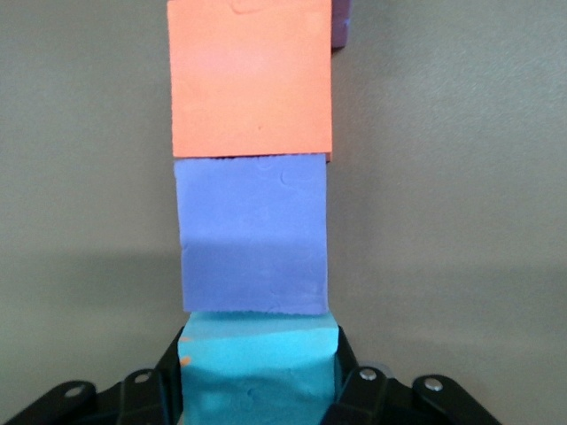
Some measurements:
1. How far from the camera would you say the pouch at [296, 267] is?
The camera can't see the pouch from here.
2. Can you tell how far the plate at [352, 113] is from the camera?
I can't spot any plate.
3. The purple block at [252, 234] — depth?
13.2 centimetres.
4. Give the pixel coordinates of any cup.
I can't spot any cup.
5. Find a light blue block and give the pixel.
[258, 367]
